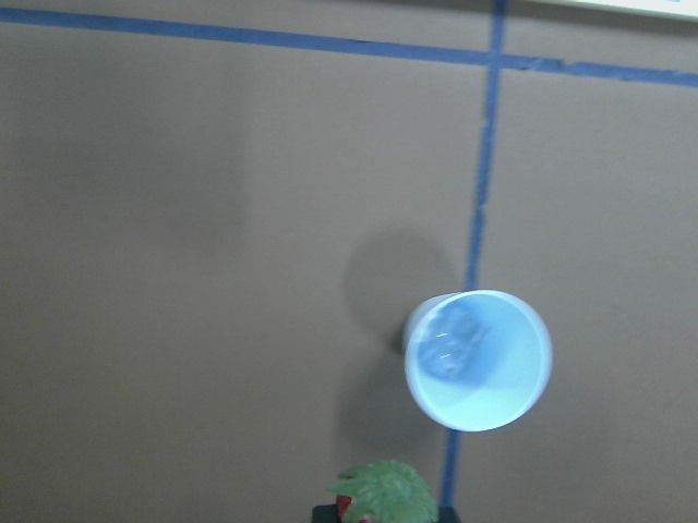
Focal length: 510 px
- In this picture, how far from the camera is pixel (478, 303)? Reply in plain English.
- From the lens, pixel (478, 303) is about 33.2 cm away.
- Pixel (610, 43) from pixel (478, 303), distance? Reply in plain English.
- The distance of pixel (610, 43) from pixel (478, 303) is about 21.2 cm.
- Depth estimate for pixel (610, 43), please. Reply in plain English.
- Measured from the camera, pixel (610, 43) is 36.0 cm away.
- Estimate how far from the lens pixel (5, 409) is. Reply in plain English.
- Looking through the camera, pixel (5, 409) is about 34.8 cm away.
